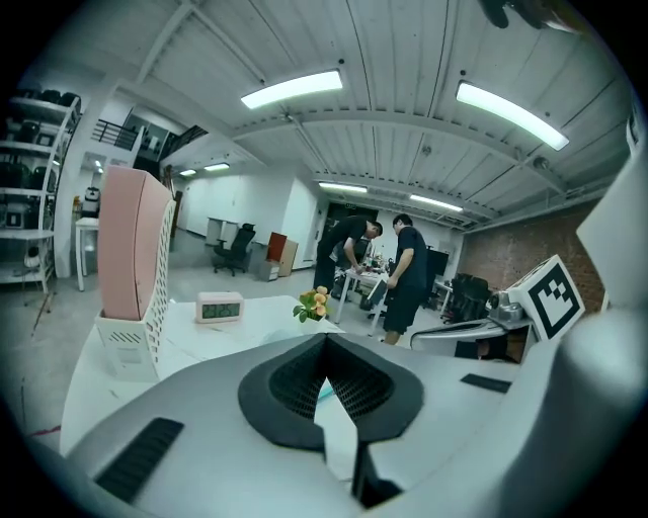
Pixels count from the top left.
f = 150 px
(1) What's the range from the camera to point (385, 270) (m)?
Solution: 2.85 meters.
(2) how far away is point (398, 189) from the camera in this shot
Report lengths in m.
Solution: 3.14 meters.
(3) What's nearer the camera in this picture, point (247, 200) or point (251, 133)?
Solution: Point (251, 133).
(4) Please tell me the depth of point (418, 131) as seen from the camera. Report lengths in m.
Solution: 1.33 meters.
